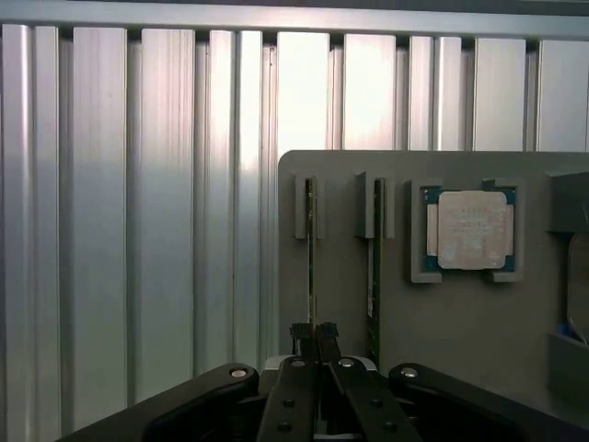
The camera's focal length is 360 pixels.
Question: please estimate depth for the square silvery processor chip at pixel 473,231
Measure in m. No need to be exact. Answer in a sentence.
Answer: By my estimate, the square silvery processor chip at pixel 473,231 is 0.20 meters from the camera.

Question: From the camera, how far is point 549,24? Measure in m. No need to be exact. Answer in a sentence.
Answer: By my estimate, point 549,24 is 0.22 meters from the camera.

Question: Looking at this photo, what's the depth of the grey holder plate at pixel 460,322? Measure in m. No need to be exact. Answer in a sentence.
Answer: From the lens, the grey holder plate at pixel 460,322 is about 0.21 meters away.

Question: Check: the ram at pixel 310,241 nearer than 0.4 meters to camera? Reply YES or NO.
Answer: YES

